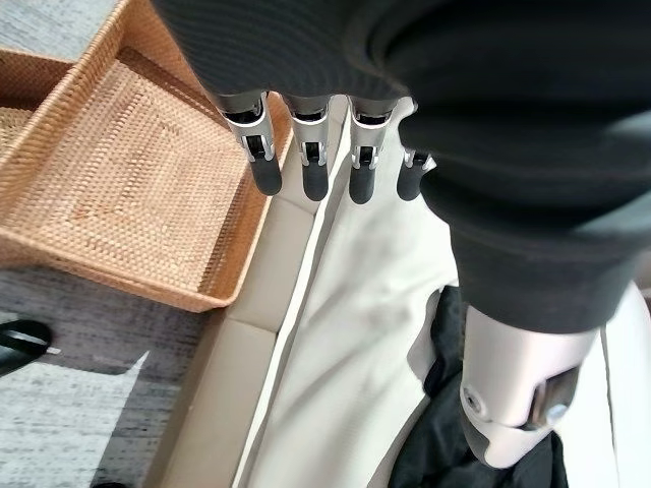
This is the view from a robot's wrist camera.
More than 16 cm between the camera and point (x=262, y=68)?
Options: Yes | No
No
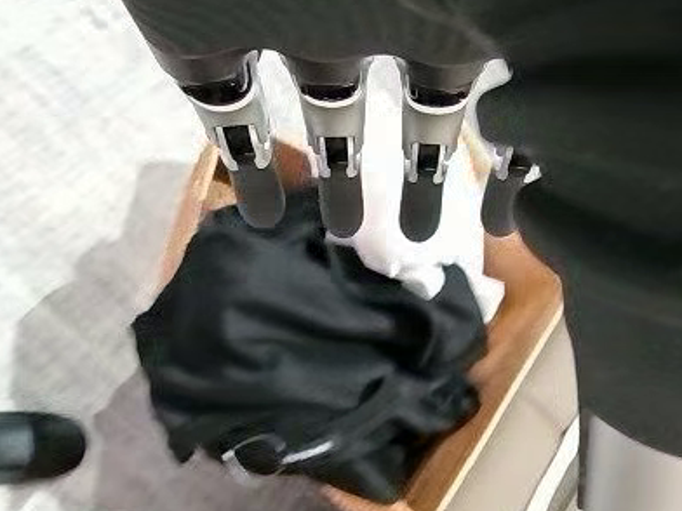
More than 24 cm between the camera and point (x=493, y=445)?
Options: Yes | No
Yes
